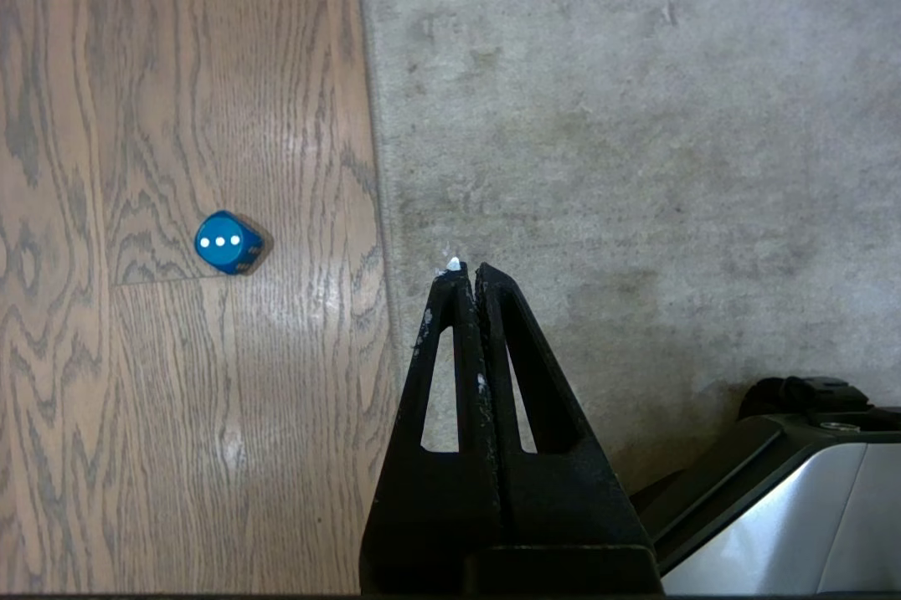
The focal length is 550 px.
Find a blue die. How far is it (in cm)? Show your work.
Position in the image: (229, 245)
Endpoints: (201, 224), (252, 263)
Apparent size = √((252 - 201)² + (263 - 224)²) = 64 px
Actual size ≈ 5.9 cm
Depth = focal length × actual size / apparent size = 550 × 5.9 / 64 = 50.7 cm
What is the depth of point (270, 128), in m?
0.566
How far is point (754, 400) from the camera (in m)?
0.529
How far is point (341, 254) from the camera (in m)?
0.567
